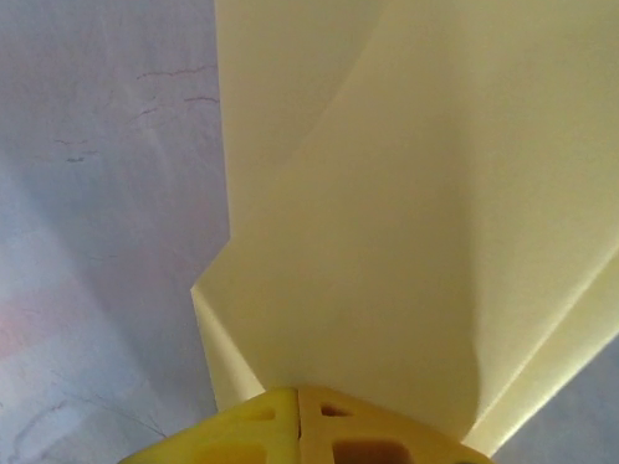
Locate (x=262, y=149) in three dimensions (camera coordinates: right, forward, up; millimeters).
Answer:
(-8, 79, 13)

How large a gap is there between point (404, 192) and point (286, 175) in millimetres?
21

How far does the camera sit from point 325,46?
66 mm

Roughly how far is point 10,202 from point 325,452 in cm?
13.9

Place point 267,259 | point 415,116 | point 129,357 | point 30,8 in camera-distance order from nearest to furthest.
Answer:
point 415,116 < point 267,259 < point 30,8 < point 129,357

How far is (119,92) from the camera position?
9.9cm

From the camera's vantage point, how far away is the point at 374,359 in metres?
0.078

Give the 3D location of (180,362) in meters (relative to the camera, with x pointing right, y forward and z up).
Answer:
(-0.032, 0.119, -0.032)

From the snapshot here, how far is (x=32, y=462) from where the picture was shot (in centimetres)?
24.9

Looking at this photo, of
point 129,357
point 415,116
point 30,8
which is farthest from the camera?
point 129,357

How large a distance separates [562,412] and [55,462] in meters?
0.234

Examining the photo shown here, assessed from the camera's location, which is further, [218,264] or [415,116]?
[218,264]

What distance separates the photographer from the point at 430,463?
6.4 cm

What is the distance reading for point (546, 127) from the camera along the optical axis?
0.053m

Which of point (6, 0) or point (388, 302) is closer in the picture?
point (388, 302)

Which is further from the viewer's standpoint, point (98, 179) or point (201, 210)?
point (98, 179)

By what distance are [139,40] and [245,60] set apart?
27 mm

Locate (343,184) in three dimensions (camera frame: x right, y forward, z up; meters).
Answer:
(0.005, 0.072, 0.007)

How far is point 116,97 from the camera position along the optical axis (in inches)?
3.96

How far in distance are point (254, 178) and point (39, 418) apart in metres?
0.199

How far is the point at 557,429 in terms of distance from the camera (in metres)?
0.064

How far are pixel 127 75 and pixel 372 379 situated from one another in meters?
0.074

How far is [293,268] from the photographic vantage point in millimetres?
83
